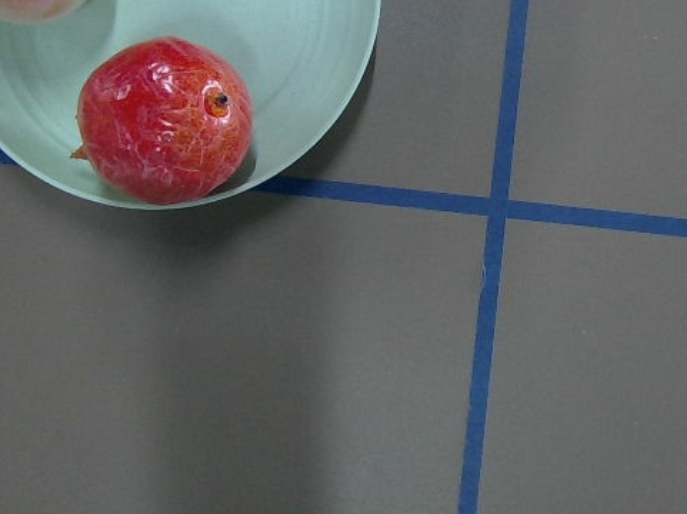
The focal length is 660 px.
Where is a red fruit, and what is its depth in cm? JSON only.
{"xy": [164, 109], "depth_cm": 29.2}
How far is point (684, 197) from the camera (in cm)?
37.4
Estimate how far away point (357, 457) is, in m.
0.362
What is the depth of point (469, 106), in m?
0.373
